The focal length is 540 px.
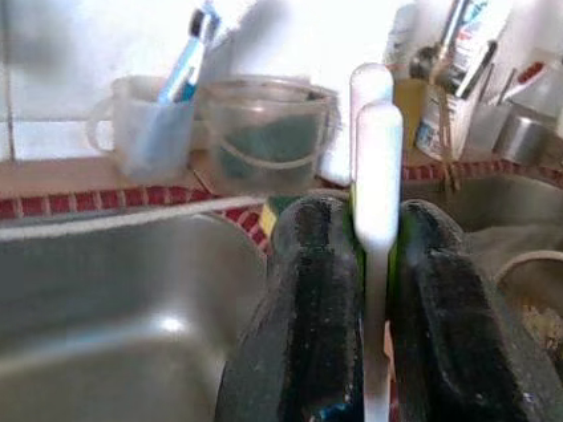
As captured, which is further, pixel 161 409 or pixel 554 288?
pixel 554 288

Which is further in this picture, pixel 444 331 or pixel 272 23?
pixel 272 23

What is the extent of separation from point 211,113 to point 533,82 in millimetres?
470

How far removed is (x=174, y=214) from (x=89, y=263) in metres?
0.08

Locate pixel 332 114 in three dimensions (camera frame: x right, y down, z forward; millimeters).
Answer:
(50, -94, 514)

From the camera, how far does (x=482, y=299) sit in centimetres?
6.8

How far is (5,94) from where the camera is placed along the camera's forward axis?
1.456 ft

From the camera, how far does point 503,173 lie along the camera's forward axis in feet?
2.29

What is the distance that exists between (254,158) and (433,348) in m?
0.40

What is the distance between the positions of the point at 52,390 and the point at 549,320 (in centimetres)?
53.9

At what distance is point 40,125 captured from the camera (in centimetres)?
46.8

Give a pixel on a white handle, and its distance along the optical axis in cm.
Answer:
(375, 178), 8.3 cm

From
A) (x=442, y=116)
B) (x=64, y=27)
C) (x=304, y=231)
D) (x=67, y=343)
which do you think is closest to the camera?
(x=304, y=231)

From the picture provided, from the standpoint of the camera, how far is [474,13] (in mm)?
580

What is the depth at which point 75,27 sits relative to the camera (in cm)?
44.0

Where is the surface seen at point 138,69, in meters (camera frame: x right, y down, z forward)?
(-0.126, -0.126, 0.482)

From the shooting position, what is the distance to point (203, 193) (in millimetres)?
482

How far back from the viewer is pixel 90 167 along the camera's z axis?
485 mm
